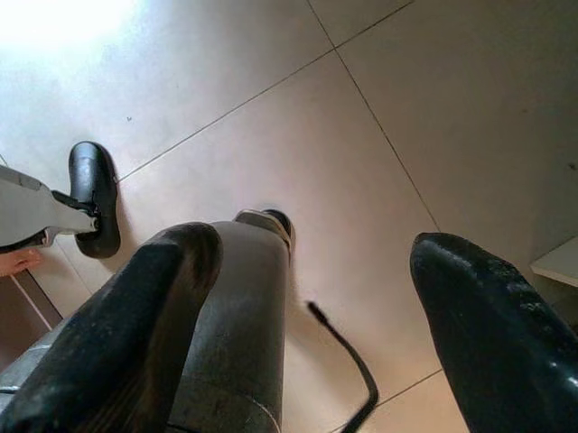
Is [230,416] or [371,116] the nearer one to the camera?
[230,416]

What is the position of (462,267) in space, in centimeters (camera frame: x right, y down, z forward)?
(3.5, 1.1, 7.4)

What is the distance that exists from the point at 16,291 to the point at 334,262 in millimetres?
519

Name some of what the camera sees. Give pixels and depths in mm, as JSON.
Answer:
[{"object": "tiled floor", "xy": [270, 107], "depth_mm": 588}]

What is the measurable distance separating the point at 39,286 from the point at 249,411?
64.8 centimetres

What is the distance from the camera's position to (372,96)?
59.1 cm

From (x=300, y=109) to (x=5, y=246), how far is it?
0.426 m

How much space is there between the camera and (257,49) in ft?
1.943

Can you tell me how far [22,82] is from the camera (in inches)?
23.40

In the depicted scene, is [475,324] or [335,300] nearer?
[475,324]

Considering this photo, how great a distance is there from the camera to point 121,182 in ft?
1.955

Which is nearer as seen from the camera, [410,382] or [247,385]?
[247,385]

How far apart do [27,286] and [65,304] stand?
0.065 m

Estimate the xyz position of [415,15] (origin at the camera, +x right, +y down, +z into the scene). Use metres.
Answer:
(0.204, -0.316, 0.586)

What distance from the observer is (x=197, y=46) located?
592 mm

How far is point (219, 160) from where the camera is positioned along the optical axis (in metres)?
0.593

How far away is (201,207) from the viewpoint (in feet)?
1.959

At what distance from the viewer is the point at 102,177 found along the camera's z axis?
22.84 inches
